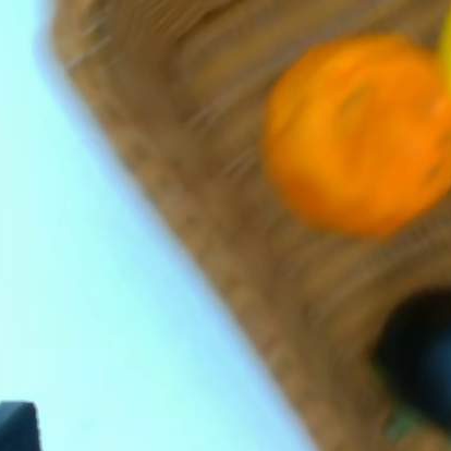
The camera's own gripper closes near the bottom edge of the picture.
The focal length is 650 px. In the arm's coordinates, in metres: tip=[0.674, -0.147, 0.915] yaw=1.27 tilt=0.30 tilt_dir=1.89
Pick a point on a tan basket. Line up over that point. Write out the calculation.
Tan basket: pixel (174, 75)
Where the gripper would land: (148, 249)
Offset right in the picture ≈ 0.013 m
Offset up in the picture ≈ 0.074 m
Picture right, in the arm's axes = (cos(yaw), sin(yaw)) = (cos(1.27), sin(1.27)) = (0.296, 0.955)
Picture up, in the arm's axes = (-sin(yaw), cos(yaw)) = (-0.955, 0.296)
Move = offset right × picture right + offset up × picture up = 0.013 × (0.296, 0.955) + 0.074 × (-0.955, 0.296) = (-0.067, 0.034) m
New position = tip + move = (0.674, -0.147) + (-0.067, 0.034) = (0.607, -0.113) m
Length of the move = √((-0.067)² + 0.034²) = 0.075 m
Lined up before the move (within 0.02 m)? 0.075 ≥ 0.02, so no
